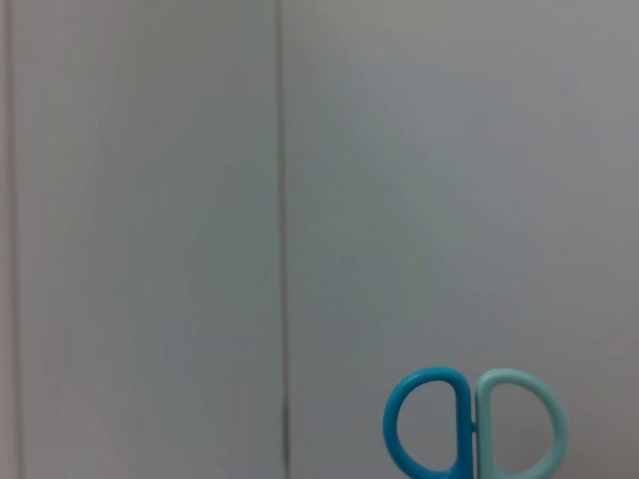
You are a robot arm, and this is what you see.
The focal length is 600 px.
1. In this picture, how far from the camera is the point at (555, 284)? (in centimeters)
34.1 cm, roughly.
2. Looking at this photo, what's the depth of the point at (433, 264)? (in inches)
It's about 14.9 in away.
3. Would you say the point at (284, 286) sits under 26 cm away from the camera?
No
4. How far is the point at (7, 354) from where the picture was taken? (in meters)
Around 0.678 m.
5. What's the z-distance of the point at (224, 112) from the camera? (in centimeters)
Its depth is about 48.2 cm.
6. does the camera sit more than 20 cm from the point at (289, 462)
Yes
